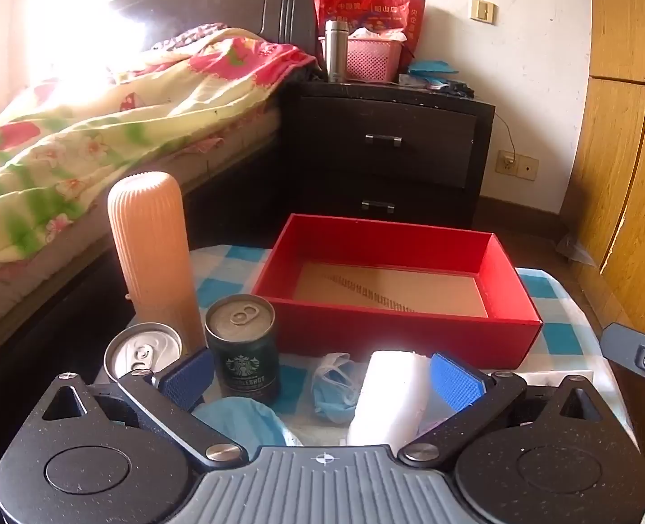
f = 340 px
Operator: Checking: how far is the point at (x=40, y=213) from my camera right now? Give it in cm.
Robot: 25.3 centimeters
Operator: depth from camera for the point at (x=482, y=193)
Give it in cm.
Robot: 116.1 centimeters
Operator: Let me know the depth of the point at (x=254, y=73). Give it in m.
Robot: 0.696 meters
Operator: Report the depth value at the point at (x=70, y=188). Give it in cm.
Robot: 28.9 centimeters
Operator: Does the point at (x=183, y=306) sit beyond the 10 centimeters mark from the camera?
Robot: yep
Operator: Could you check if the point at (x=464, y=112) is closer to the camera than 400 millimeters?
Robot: nope
